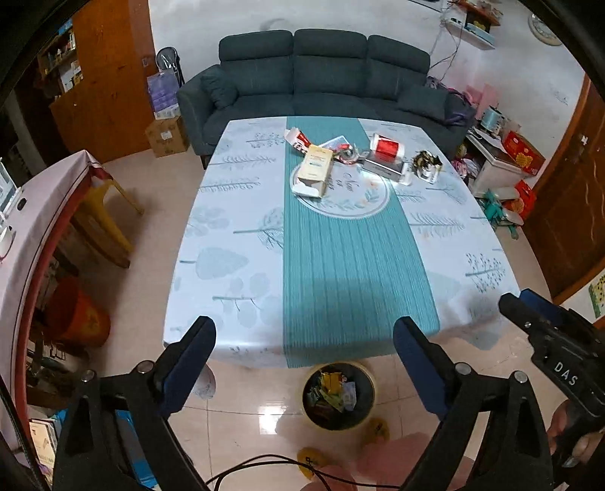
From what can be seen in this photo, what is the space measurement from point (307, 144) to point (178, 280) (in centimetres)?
37.6

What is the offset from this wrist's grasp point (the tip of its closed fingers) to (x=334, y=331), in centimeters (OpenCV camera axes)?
(4.3, 6.4, 16.1)

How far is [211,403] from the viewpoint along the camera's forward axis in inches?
29.45

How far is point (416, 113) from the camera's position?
130.4 centimetres

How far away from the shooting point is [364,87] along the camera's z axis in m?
1.471

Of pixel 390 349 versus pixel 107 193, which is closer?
pixel 390 349

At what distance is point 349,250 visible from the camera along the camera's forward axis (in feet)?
1.185

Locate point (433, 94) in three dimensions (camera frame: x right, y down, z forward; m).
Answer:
(0.986, -1.209, 1.218)

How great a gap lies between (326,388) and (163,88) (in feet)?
7.704

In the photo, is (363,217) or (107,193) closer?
(363,217)

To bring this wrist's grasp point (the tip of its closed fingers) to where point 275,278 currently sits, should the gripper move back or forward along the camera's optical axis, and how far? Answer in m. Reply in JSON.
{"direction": "forward", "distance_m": 0.203}

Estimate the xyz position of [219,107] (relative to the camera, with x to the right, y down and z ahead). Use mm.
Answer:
(-560, -1014, 1291)

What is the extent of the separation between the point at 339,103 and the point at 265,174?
1.345 meters

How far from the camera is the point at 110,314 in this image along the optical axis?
0.916 m

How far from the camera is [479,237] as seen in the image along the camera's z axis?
389 millimetres

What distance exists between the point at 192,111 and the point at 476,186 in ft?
6.674

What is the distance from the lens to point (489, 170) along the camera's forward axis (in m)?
1.185

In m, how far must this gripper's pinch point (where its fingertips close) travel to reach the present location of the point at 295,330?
0.174

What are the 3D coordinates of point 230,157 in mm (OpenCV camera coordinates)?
(-171, -236, 504)

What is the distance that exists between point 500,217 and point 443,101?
3.134 ft

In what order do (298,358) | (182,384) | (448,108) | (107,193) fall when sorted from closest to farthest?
(182,384) → (298,358) → (448,108) → (107,193)

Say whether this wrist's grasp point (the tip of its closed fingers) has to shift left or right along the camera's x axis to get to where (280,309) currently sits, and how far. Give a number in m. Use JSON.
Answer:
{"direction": "left", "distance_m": 0.028}

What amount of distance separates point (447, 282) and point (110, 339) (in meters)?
1.384

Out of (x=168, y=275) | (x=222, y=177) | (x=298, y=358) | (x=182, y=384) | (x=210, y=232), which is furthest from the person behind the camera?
(x=168, y=275)

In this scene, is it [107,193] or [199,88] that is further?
[107,193]

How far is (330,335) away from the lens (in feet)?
0.947

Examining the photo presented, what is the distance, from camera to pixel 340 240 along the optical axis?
0.372m
